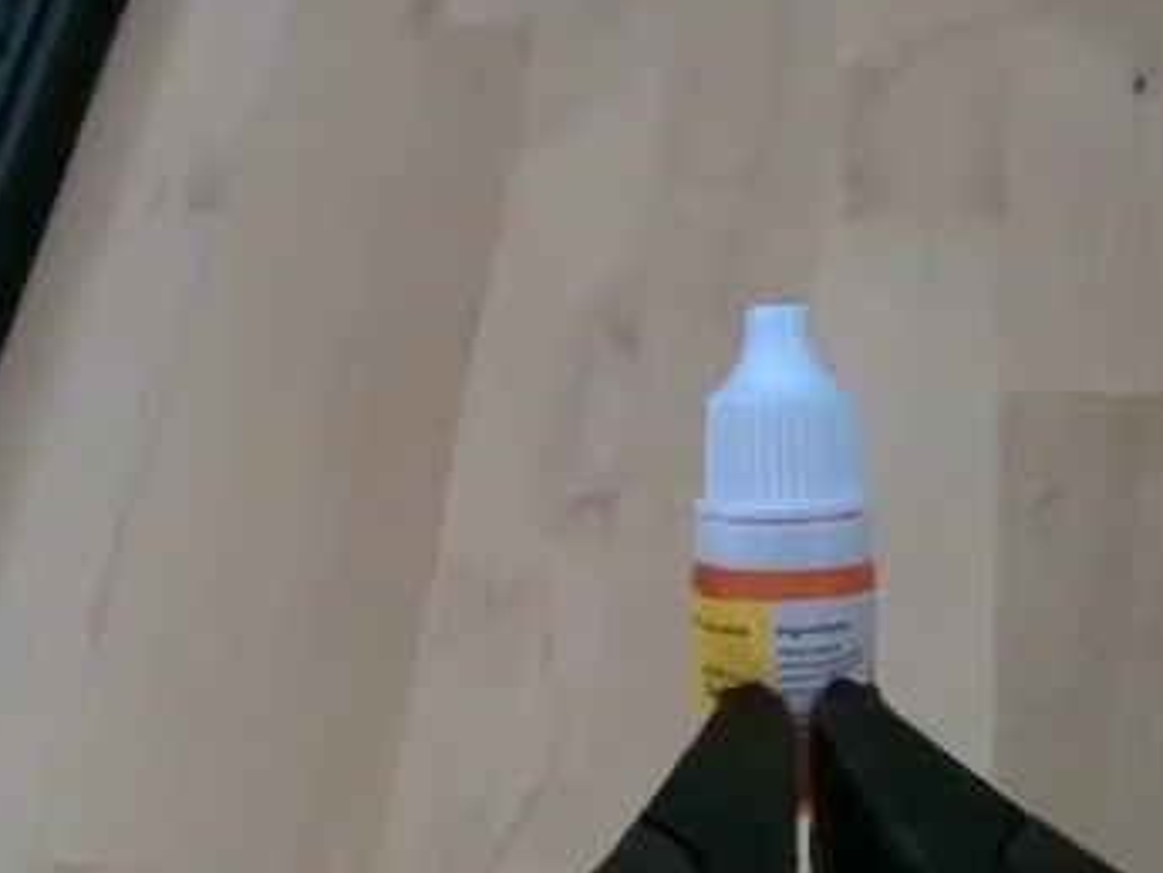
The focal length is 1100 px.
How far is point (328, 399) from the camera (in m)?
0.307
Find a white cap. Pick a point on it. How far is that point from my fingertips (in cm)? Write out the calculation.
Where the fingertips would meet: pixel (785, 716), depth ~ 11.0 cm
White cap: pixel (783, 423), depth ~ 10.6 cm
Forward = object depth - fingertip depth = 10.6 - 11.0 = -0.4 cm
Right of the fingertips ~ 0.0 cm
Down from the fingertips ~ -2.9 cm
Distance = sqrt(forward**2 + right**2 + down**2) = sqrt((-0.4)**2 + 0.0**2 + (-2.9)**2) = 2.9 cm
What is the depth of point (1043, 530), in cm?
25.4
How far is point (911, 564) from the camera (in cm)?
25.7
